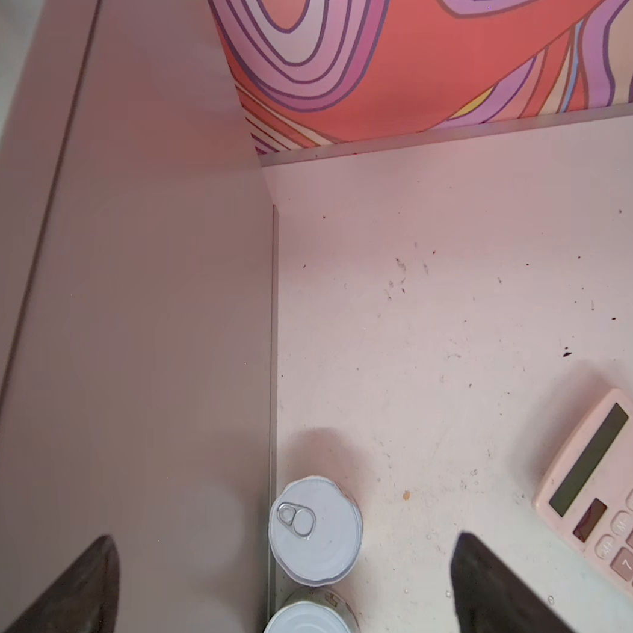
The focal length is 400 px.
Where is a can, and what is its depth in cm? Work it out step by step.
Pixel: (315, 516)
Edge pixels: (281, 567), (348, 497)
Size in pixels = √((348 - 281)² + (567 - 497)²) = 97 px
Physical size ≈ 7.3 cm
Distance from the camera = focal length · physical size / size in pixels = 400 · 7.3 / 97 = 30.1 cm
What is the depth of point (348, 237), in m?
0.480
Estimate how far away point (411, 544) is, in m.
0.358
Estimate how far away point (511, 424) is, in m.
0.374
